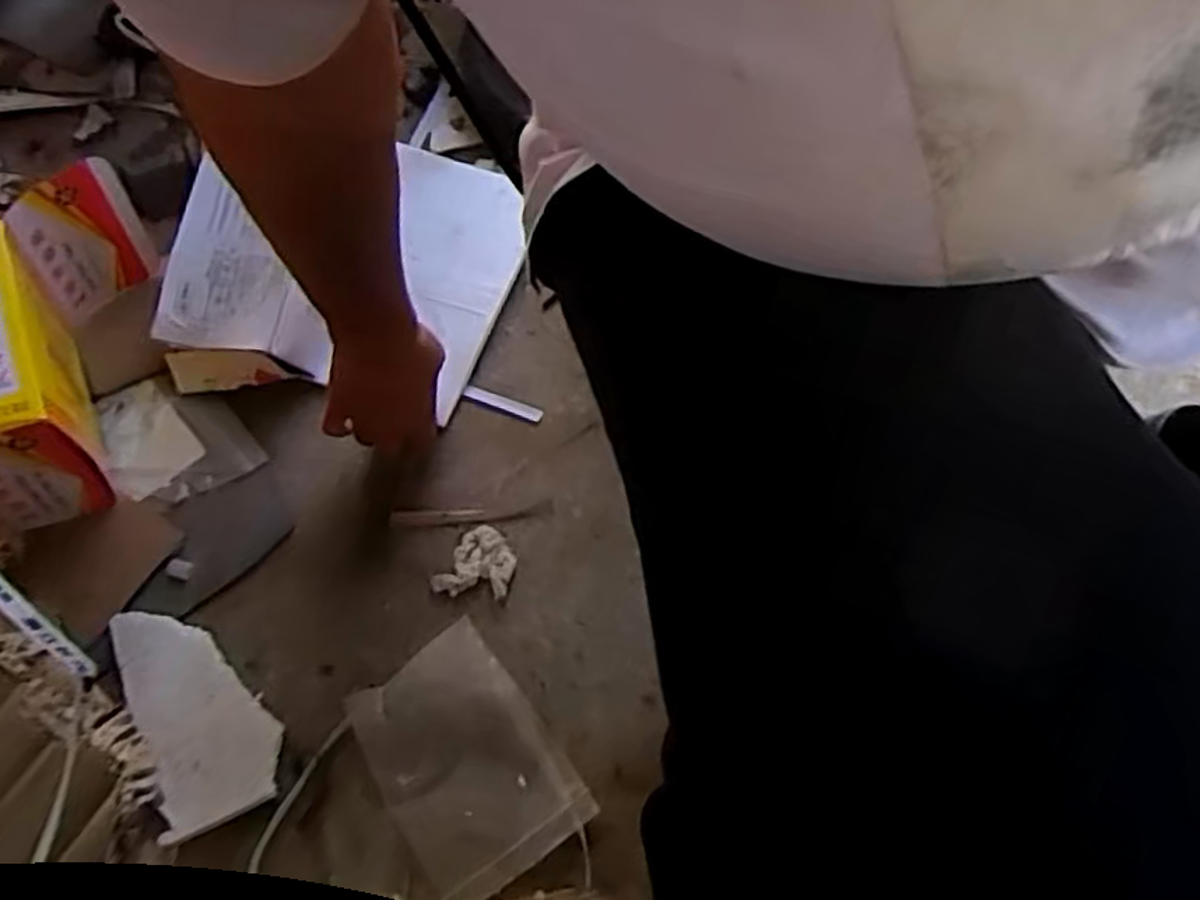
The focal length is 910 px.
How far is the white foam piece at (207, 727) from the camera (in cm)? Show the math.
Edges: (133, 611), (190, 839)
Physical size ≈ 17.1 cm
Apparent size = sqrt((190 - 133)^2 + (839 - 611)^2) = 235 px
Distance = focal length * physical size / apparent size = 910 * 17.1 / 235 = 66.2 cm
